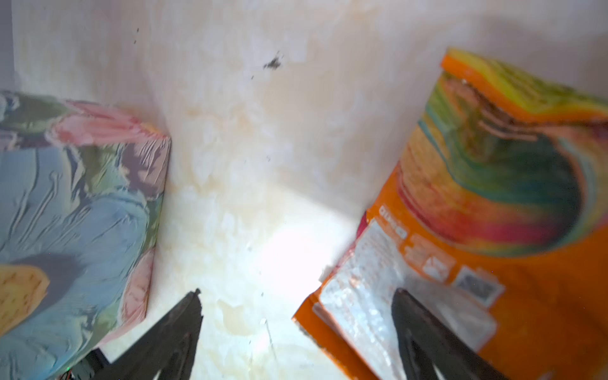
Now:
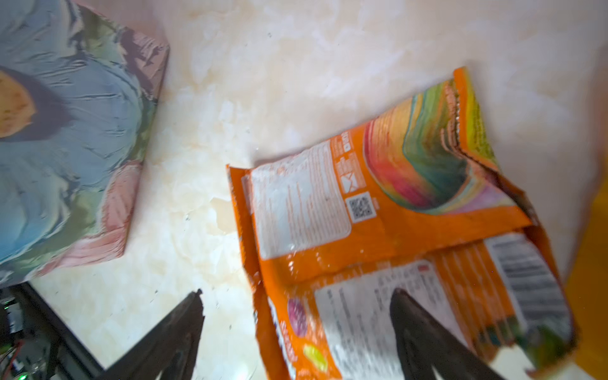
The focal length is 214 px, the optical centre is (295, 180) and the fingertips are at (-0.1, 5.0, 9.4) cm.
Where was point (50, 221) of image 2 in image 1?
[76, 347]
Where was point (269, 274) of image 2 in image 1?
out of view
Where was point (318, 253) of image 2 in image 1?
out of view
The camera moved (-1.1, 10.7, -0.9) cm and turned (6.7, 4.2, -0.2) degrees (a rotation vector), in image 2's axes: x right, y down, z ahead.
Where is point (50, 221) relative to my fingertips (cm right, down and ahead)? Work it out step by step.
Match in image 1: (76, 347)
Lens distortion: small
With the camera's turn undone = (76, 347) rotated by (-6.7, -4.2, 0.2) degrees = (11, 409)
Parallax in y = 409 - 221 = 188 px
Pixels from centre = 409 - 180 = 229 px
Depth = (focal length * move down - pixels from centre * move ahead) / parallax = (214 * 10.7 - 229 * (-0.9)) / 188 = (2289.8 - (-206.1)) / 188 = 2495.9 / 188 = 13.3 cm
Right of the camera = (x - centre x) * depth / focal length = (50 - 295) * 13.3 / 214 = -15.2 cm
Down from the camera = (y - centre y) * depth / focal length = (221 - 180) * 13.3 / 214 = 2.5 cm
Offset = (right, down, depth) - fingertips = (-15.2, 2.5, 13.3) - (-0.1, 5.0, 9.4) = (-15.1, -2.5, 3.9) cm
Between the fingers? no
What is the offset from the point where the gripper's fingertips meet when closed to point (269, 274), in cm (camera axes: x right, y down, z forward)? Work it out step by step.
Match in image 1: out of view, so can't triangulate
Estimated depth: about 11.7 cm
Right of the camera: about -1.4 cm
Down from the camera: about 4.8 cm
Offset = (right, down, depth) - fingertips = (-1.4, 4.8, 11.7) - (-0.1, 5.0, 9.4) = (-1.3, -0.2, 2.3) cm
Between the fingers? no
